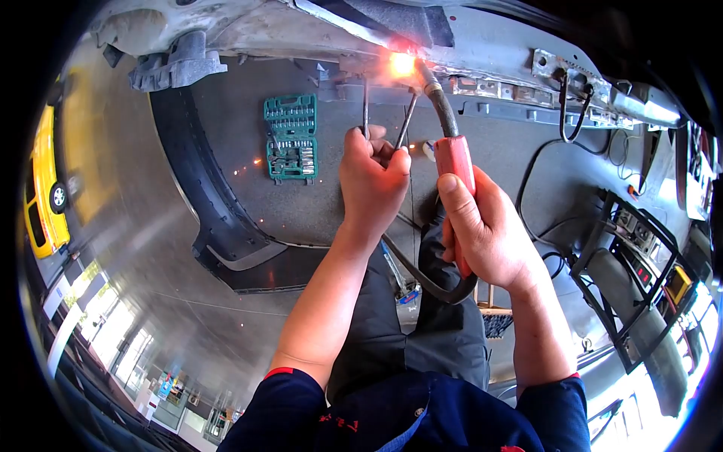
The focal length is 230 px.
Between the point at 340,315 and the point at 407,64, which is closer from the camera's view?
the point at 407,64

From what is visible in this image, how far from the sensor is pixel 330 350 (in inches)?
11.50

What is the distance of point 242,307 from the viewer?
5.009ft

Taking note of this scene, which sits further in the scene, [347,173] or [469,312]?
[469,312]

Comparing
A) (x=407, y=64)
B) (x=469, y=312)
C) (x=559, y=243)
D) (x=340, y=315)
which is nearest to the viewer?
(x=407, y=64)

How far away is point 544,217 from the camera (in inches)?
40.67

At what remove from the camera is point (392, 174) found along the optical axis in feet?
0.853

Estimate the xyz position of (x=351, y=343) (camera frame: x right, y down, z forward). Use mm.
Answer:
(-59, 265, 506)

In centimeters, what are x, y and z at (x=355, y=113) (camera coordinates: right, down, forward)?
(-8.5, -50.2, 88.0)

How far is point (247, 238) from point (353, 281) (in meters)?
1.007

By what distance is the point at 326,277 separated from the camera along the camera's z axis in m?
0.282

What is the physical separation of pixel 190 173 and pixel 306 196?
665 mm

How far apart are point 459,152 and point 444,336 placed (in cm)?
45.3

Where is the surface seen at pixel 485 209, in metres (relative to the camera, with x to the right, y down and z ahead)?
(0.097, -0.021, 0.188)

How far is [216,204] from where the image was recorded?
3.282ft

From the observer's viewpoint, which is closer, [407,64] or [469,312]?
[407,64]

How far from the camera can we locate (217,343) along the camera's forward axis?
186.9 cm

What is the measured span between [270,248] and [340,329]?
3.583 feet

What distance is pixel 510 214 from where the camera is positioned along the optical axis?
0.615 ft

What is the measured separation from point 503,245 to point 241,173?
1.243 m

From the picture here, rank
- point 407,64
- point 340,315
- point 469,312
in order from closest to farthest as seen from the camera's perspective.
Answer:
point 407,64 → point 340,315 → point 469,312

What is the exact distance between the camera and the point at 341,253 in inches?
10.91

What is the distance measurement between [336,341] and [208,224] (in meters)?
1.015
